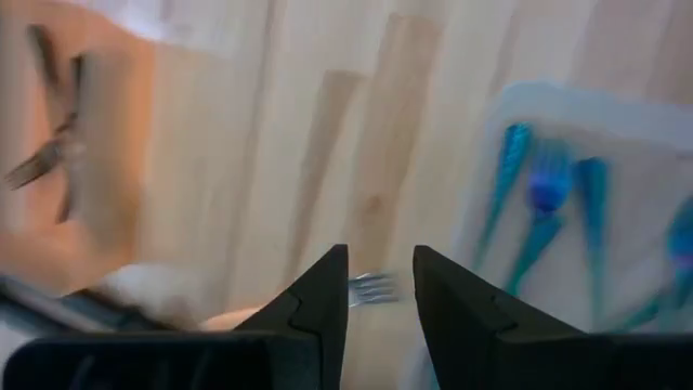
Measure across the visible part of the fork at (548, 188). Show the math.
Physical size ≈ 9.2 cm
Endpoints: (531, 266), (559, 139)
Size in pixels = √((559 - 531)² + (266 - 139)²) = 130 px
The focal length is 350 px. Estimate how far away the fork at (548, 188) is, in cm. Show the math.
Distance from the camera = focal length · physical size / size in pixels = 350 · 9.2 / 130 = 24.8 cm
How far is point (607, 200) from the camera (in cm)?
23.6
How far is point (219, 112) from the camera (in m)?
0.321
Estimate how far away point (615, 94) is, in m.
0.229
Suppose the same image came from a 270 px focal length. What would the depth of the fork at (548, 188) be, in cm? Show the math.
Distance from the camera = focal length · physical size / size in pixels = 270 · 9.2 / 130 = 19.1 cm
